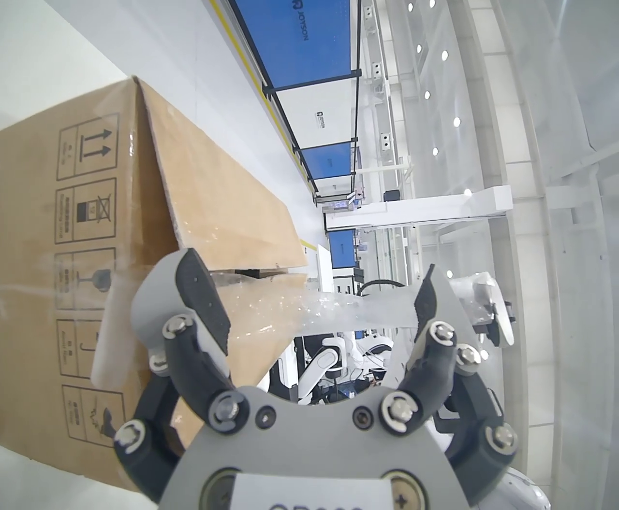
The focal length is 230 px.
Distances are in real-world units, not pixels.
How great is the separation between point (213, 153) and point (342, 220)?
7.68 meters

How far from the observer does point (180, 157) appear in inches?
5.54

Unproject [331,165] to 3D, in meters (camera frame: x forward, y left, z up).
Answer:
(5.040, -0.350, 1.972)

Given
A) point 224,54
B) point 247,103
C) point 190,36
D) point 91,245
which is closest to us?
point 91,245

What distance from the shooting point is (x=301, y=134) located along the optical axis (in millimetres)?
3790

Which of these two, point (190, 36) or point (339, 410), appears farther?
point (190, 36)

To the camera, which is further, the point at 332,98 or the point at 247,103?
the point at 332,98

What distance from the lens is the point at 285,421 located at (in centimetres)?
6.1

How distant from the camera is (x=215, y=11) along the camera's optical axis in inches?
67.45

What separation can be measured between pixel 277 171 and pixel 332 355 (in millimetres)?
2506

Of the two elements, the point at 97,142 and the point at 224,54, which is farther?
the point at 224,54

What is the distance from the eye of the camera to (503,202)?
5399 mm

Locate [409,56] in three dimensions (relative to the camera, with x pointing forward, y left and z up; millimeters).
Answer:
(7666, -3266, 6945)

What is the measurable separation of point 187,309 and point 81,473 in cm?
14.9

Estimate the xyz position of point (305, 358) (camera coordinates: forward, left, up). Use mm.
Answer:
(2157, 90, -969)

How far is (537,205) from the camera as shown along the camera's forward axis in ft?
16.67

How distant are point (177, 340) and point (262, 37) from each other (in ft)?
9.89

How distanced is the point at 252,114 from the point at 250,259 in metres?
2.77

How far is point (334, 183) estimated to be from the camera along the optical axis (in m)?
6.15

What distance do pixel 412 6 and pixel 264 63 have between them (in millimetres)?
8516

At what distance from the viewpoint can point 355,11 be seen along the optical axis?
192.7 cm

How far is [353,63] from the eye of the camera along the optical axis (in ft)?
8.25

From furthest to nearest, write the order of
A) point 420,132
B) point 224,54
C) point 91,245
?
point 420,132 > point 224,54 > point 91,245
